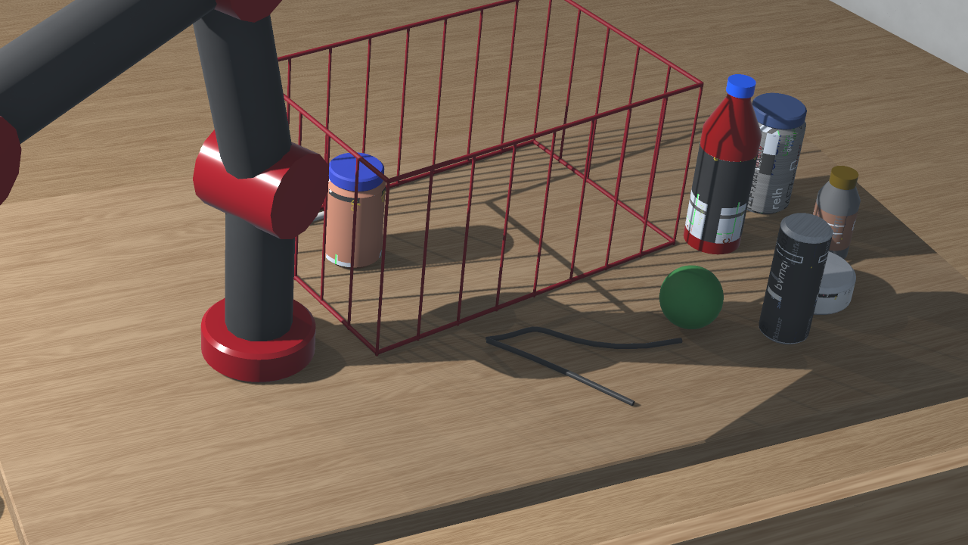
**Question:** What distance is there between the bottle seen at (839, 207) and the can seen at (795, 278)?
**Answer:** 18 cm

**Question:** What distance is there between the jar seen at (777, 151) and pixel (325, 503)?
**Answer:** 72 cm

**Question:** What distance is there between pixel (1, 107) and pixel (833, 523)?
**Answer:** 71 cm

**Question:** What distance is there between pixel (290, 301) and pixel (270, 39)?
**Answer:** 30 cm

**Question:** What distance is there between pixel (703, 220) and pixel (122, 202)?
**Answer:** 64 cm

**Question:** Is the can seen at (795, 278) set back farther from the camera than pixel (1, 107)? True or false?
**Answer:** true

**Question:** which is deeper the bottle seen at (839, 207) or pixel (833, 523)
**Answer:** the bottle seen at (839, 207)

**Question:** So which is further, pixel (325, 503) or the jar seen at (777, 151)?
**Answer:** the jar seen at (777, 151)

